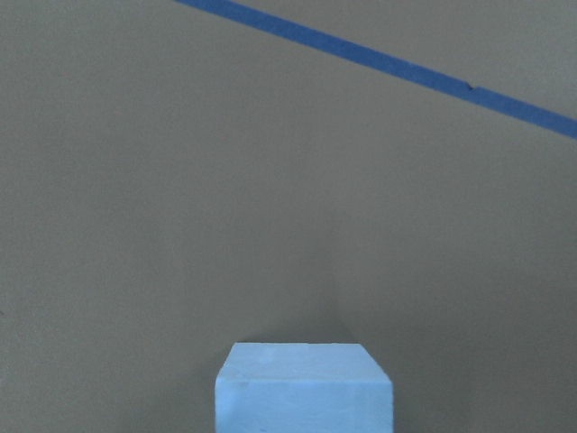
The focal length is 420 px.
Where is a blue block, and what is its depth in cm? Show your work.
Pixel: (275, 387)
Edges: (215, 387), (391, 387)
Apparent size = 391 − 215 = 176 px
Real size ≈ 6.0 cm
Depth = focal length × real size ÷ apparent size = 420 × 6.0 ÷ 176 = 14.3 cm
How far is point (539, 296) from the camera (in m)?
0.215
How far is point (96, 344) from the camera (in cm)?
20.7
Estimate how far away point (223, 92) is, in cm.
21.9
